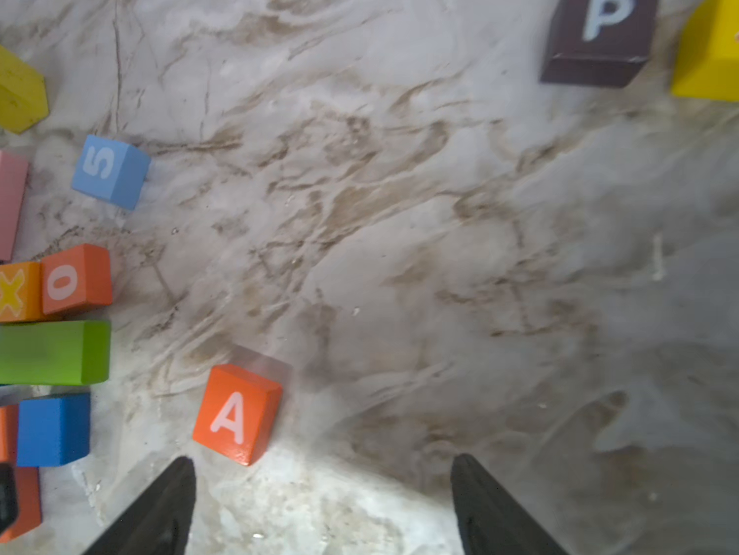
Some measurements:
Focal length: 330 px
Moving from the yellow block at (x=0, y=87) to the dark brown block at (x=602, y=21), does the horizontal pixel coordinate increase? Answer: yes
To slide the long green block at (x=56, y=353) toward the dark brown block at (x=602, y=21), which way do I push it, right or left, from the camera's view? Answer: right
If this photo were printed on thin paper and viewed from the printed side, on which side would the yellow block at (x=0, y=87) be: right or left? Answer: left
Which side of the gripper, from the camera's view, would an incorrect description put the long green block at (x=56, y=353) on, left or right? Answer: right
